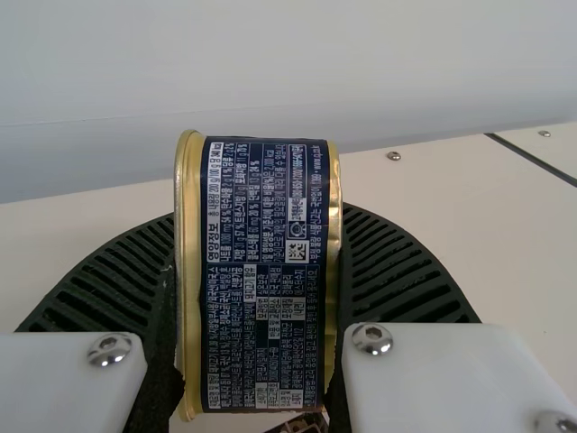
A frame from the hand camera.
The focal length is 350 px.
[INFO] the navy printed label tip-to-tip length: 81 millimeters
[INFO] width of the navy printed label: 35 millimeters
[INFO] sensor-to-navy printed label distance: 99 millimeters
